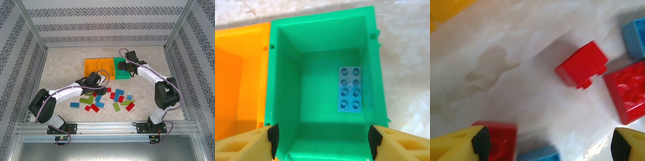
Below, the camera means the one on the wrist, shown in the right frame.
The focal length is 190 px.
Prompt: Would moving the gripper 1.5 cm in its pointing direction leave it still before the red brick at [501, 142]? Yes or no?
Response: Yes

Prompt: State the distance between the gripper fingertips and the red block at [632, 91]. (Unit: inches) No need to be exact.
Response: 4 in

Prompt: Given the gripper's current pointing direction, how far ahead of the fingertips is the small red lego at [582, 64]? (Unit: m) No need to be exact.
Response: 0.06 m

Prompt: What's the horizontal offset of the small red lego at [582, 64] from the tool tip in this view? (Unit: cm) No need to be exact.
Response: 2 cm right

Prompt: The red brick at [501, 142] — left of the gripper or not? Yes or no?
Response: Yes

